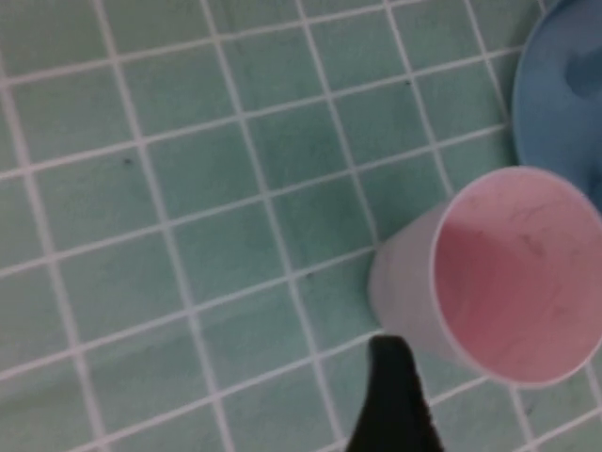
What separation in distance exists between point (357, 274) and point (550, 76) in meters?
0.168

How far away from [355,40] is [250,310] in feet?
0.516

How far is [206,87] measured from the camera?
289 mm

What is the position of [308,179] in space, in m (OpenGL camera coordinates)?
(0.002, 0.027, -0.293)

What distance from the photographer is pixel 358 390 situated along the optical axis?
93mm

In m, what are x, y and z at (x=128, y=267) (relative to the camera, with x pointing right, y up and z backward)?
(-0.080, -0.017, -0.263)

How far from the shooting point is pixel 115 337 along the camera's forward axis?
0.256 meters

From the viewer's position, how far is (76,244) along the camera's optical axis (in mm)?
260

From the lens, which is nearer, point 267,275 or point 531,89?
point 267,275

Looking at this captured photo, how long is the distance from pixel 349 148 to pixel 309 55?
0.178ft

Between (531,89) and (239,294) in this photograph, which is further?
(531,89)

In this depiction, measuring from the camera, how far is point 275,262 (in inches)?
11.04

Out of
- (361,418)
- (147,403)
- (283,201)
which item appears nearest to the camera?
(361,418)

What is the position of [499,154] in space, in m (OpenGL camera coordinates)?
(0.110, 0.043, -0.323)

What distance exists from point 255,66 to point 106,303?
0.458 feet

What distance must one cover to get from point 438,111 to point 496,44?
0.192 feet

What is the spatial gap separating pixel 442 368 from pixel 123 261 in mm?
166

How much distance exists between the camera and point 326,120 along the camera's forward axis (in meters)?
0.301

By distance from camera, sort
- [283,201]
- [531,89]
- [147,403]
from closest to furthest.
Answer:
[147,403], [283,201], [531,89]

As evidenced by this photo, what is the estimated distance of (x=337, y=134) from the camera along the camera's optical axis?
0.988 ft

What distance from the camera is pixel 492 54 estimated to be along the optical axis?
0.333 m

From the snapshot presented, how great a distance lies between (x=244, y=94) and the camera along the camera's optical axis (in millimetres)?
293
